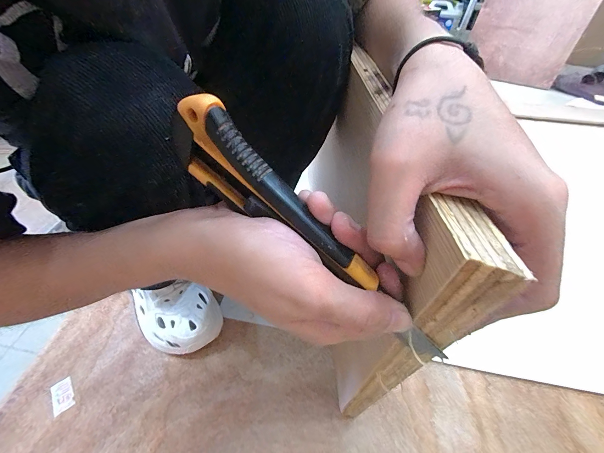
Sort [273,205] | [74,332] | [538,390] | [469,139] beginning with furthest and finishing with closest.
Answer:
[74,332] > [538,390] > [273,205] > [469,139]

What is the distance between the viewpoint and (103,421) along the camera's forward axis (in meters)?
0.365

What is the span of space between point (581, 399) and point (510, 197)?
1.741 feet

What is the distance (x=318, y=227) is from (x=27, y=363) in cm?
58.8

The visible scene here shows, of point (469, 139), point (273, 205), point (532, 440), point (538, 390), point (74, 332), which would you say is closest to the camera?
point (469, 139)

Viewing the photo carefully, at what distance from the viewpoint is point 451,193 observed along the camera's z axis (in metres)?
0.109

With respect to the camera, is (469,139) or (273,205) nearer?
(469,139)

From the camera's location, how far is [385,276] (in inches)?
5.22

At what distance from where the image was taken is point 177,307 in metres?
0.421

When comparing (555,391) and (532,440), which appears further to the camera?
(555,391)

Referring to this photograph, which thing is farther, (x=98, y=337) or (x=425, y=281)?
(x=98, y=337)

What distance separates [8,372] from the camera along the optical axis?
422mm

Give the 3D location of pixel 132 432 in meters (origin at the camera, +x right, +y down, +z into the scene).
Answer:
(-0.231, 0.281, 0.358)

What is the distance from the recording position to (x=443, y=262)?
0.104 metres

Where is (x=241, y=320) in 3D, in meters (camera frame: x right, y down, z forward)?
(-0.107, 0.165, 0.462)

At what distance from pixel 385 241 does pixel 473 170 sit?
0.042 metres

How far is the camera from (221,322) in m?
0.447

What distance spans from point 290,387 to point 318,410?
50mm

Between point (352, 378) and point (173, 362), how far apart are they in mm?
293

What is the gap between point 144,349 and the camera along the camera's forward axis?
1.413 feet

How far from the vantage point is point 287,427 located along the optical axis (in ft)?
1.197

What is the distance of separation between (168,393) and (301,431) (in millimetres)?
203

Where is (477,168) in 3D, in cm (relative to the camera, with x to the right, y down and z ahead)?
(6.7, -2.2, 10.1)
